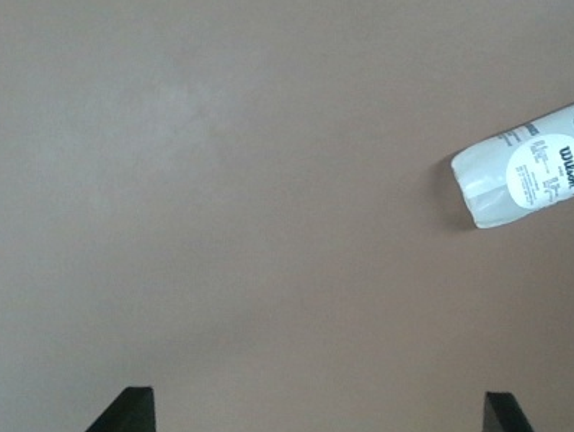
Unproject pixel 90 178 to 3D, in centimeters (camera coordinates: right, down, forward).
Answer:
(-19.4, -3.8, 58.4)

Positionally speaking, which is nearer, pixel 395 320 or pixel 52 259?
pixel 395 320

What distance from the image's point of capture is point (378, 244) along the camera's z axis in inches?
21.54

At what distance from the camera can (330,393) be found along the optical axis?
60.2 cm

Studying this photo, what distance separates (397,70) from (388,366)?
0.991 feet

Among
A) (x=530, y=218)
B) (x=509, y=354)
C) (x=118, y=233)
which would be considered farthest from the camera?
(x=118, y=233)

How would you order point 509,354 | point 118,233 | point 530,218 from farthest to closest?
1. point 118,233
2. point 509,354
3. point 530,218

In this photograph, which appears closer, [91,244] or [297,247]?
[297,247]

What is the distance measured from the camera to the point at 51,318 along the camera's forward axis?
638 millimetres

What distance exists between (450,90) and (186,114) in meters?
0.250

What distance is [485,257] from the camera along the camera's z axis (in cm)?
53.1

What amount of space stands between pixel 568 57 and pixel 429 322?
0.941 feet

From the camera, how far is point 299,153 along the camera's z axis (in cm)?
53.8

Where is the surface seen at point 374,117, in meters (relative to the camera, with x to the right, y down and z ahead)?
(0.082, -0.092, 0.515)

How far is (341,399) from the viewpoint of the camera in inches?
23.71

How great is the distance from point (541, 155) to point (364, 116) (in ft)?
0.541

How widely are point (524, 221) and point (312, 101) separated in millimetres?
233

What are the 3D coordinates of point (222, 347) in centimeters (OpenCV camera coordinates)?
(-6.7, 14.0, 61.0)

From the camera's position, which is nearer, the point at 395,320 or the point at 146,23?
the point at 146,23

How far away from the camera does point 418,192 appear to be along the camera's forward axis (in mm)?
526

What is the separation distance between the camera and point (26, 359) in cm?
65.8

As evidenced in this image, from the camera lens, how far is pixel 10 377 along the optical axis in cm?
66.8

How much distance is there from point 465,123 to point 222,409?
1.318ft
